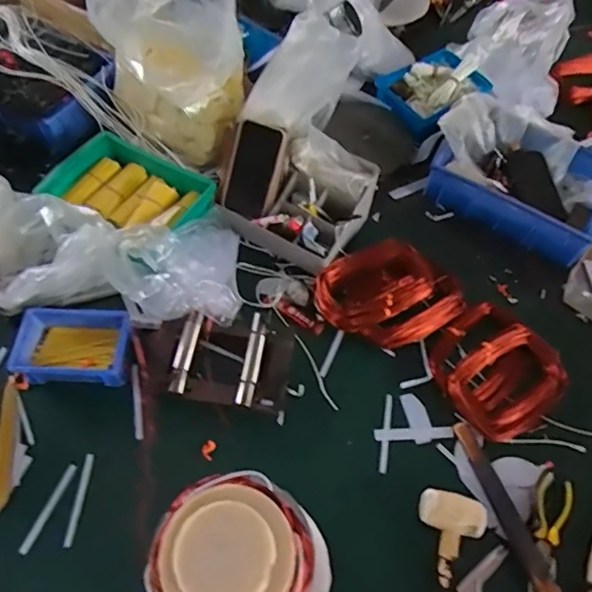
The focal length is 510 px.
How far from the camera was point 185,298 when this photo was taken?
0.698 m

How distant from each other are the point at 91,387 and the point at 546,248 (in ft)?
2.452

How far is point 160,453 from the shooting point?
670 mm

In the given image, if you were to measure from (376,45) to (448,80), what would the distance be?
16.3cm

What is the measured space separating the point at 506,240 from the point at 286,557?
661 mm

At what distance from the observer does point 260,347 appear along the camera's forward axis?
0.723 metres

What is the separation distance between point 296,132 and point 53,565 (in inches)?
26.75

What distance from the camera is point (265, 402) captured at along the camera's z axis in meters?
0.708

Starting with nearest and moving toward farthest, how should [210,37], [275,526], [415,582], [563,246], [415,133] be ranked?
[275,526] < [415,582] < [210,37] < [563,246] < [415,133]

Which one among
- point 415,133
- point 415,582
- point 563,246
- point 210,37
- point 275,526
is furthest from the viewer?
point 415,133

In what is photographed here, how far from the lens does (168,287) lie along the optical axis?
67.5 cm

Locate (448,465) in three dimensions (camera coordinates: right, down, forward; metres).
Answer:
(0.207, 0.230, 0.695)

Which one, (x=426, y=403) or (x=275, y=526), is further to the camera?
(x=426, y=403)

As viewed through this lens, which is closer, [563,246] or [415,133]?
[563,246]

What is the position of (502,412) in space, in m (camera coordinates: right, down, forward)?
(0.294, 0.165, 0.730)

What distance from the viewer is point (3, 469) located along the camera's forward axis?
0.670 metres

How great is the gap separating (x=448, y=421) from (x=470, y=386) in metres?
0.062

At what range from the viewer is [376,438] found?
2.346 feet

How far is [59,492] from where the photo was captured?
2.145 ft

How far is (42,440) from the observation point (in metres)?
0.685

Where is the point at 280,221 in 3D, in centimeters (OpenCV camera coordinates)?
(-2.4, -11.4, 78.5)

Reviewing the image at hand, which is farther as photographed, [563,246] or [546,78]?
[546,78]

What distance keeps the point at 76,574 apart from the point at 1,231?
18.97 inches
